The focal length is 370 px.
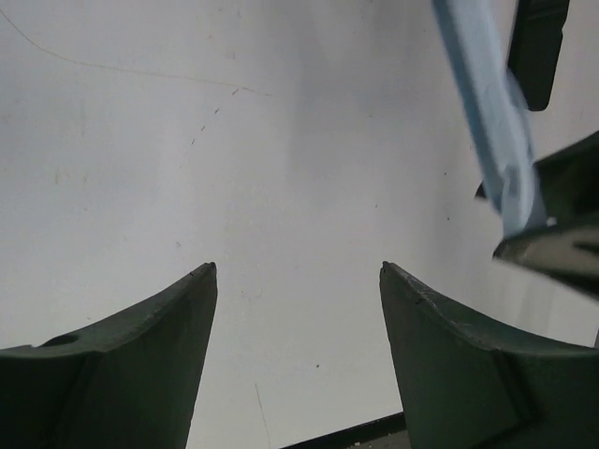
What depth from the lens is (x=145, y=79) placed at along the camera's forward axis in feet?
0.747

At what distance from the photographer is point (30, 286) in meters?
0.214

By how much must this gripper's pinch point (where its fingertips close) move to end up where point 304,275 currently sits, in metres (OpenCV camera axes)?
(0.005, 0.025, 0.161)

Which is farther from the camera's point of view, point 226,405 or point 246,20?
point 226,405

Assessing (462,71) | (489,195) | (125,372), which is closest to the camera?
(125,372)

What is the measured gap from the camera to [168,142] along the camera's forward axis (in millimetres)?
241

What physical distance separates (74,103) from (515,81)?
1.394ft

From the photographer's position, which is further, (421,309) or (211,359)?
(211,359)

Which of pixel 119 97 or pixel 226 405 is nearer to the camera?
pixel 119 97

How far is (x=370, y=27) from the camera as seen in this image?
0.990ft

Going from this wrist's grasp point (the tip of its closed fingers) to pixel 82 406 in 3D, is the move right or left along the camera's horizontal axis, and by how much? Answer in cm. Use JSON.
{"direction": "left", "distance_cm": 3.4}

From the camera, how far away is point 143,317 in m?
0.090

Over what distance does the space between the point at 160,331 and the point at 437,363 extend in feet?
0.224

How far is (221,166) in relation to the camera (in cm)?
26.1

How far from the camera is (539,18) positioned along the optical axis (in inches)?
15.71

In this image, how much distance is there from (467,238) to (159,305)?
1.284 feet

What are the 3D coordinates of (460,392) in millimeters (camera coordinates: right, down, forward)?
(33, 35, 75)

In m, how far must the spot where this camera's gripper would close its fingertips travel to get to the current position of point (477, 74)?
0.126

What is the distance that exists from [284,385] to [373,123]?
24.5cm

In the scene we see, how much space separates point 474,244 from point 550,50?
9.52 inches

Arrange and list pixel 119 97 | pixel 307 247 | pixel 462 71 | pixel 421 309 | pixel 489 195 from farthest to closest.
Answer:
pixel 307 247
pixel 119 97
pixel 489 195
pixel 462 71
pixel 421 309

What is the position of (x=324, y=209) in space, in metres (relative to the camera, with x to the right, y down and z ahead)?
(0.020, -0.014, 0.310)

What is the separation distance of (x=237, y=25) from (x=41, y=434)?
258mm

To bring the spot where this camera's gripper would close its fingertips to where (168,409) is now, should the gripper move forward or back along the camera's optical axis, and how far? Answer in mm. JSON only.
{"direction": "back", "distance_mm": 55}

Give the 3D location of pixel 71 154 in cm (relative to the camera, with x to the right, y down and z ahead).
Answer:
(-13.5, -4.1, 21.4)

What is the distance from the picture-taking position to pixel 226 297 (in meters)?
0.278

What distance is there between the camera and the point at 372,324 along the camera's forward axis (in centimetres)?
36.3
